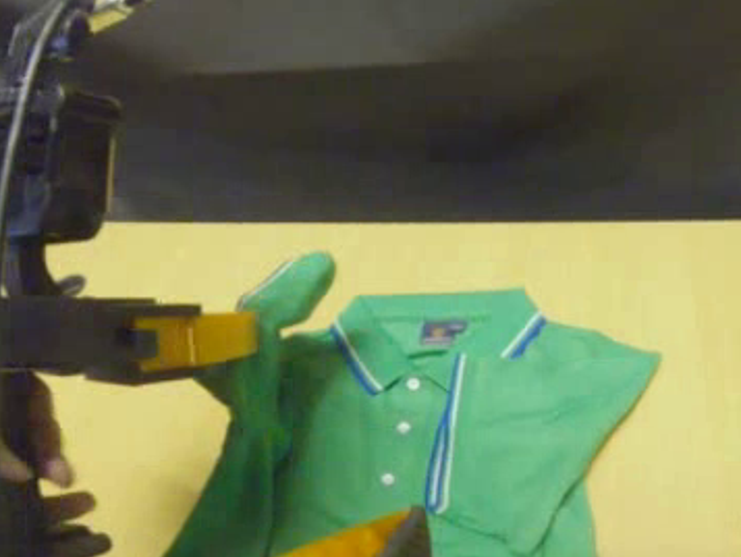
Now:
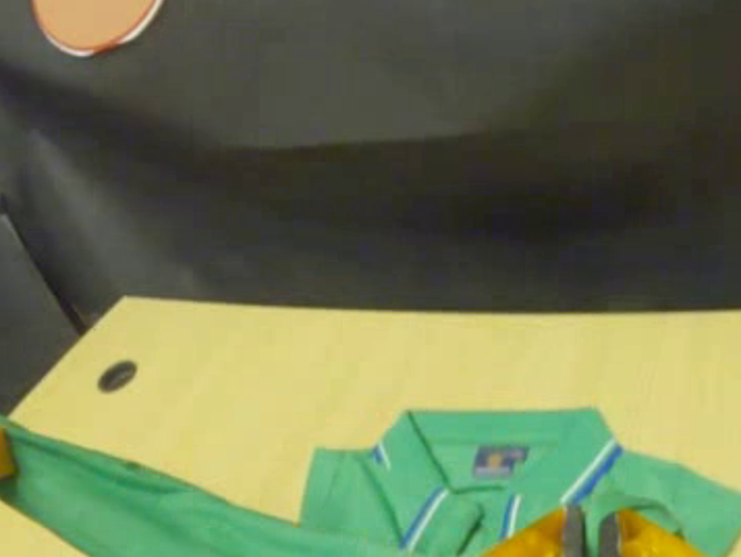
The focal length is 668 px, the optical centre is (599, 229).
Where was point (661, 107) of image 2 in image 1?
[582, 48]
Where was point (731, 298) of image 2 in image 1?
[627, 216]
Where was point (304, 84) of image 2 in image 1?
[275, 18]
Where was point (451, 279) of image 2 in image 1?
[381, 200]
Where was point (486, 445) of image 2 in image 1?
[430, 321]
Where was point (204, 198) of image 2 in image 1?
[156, 125]
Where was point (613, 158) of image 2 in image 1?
[538, 90]
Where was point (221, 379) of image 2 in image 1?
[173, 283]
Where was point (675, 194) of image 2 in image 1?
[586, 122]
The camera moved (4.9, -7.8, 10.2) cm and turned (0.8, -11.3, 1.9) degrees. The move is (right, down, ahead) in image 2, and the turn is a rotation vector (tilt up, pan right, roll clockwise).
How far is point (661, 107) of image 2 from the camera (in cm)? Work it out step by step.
In image 1: (582, 48)
Lens distortion: too large to triangulate
Depth by eye ≈ 46.9 cm
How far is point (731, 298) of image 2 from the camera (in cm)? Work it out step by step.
In image 1: (627, 216)
Lens distortion: too large to triangulate
Depth by eye ≈ 57.0 cm
